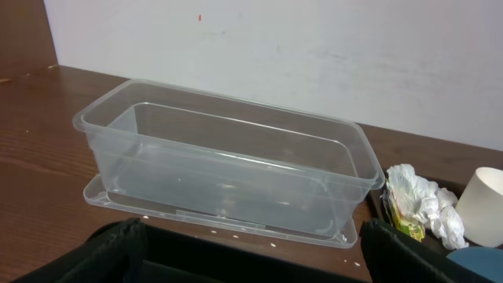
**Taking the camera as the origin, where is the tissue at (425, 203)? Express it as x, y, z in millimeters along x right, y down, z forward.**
231, 82, 338

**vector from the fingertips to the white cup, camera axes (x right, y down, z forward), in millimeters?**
281, 47, 217

